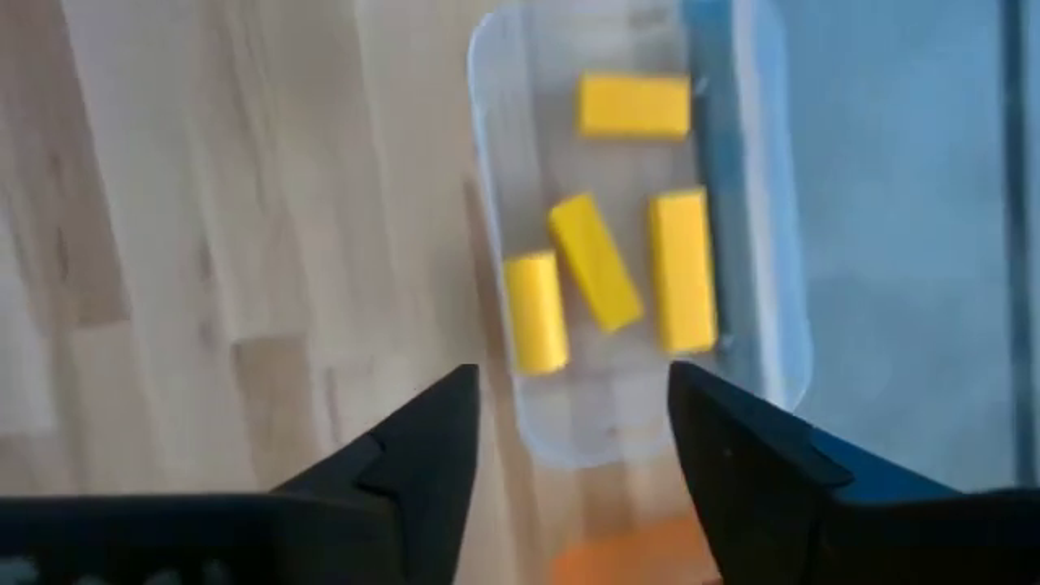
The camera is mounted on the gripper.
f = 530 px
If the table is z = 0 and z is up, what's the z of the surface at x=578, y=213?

2.0 cm.

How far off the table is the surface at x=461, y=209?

0.0 cm.

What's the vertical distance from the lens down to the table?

29.8 cm.

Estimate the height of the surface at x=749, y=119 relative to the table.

1.5 cm.

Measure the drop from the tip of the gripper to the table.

19.4 cm.

